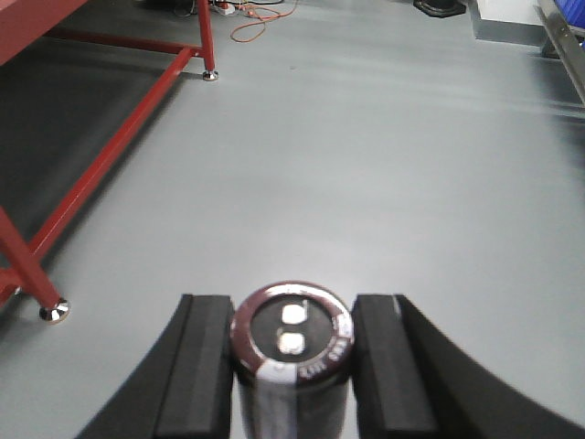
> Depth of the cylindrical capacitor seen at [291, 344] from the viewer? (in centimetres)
11.6 cm
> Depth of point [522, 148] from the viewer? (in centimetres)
180.7 cm
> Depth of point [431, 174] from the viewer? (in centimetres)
170.9 cm
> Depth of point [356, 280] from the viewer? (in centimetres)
139.0 cm
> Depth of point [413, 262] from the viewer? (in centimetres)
143.5 cm
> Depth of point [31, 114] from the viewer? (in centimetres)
193.7 cm
